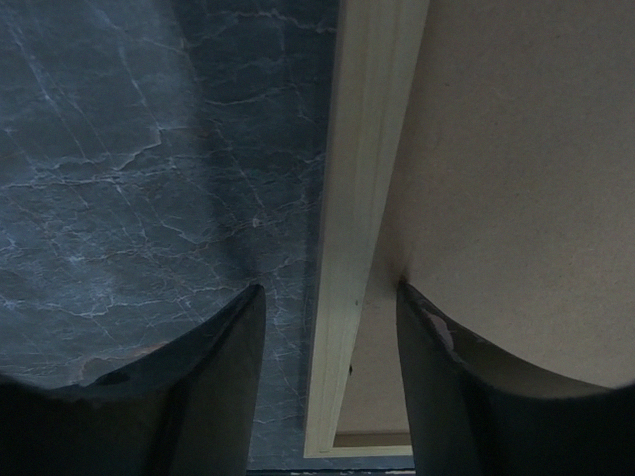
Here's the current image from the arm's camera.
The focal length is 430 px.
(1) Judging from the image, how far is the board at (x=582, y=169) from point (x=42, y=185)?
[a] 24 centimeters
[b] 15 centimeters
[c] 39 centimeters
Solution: b
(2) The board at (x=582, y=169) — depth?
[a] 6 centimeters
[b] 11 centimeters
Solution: b
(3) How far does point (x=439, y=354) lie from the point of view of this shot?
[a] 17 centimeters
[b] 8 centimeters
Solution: b
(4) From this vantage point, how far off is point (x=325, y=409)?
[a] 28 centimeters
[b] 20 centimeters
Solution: b
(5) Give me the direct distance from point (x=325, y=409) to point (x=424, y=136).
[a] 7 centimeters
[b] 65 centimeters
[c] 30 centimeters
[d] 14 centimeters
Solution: d
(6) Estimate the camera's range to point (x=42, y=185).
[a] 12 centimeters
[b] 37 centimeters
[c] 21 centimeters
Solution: a
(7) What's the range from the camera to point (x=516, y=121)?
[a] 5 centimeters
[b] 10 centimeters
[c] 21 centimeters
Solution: b
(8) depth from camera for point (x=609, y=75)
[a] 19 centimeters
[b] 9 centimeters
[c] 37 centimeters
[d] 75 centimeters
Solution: b
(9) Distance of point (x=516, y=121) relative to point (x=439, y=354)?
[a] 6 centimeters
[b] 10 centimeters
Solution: a
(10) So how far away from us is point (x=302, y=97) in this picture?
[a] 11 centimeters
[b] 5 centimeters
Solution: a
